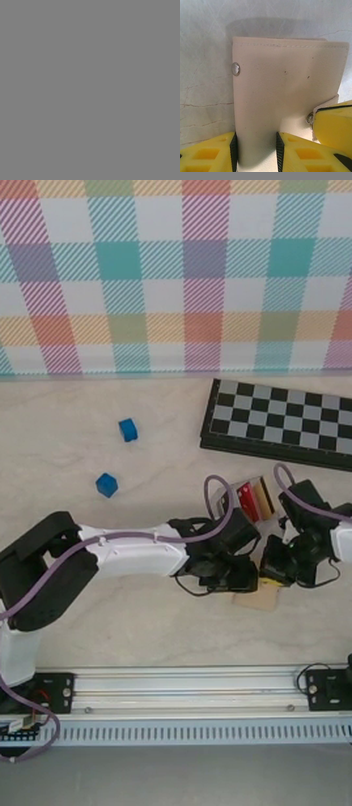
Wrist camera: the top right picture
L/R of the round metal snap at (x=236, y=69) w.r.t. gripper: left
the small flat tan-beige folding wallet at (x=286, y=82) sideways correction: right: 16 millimetres
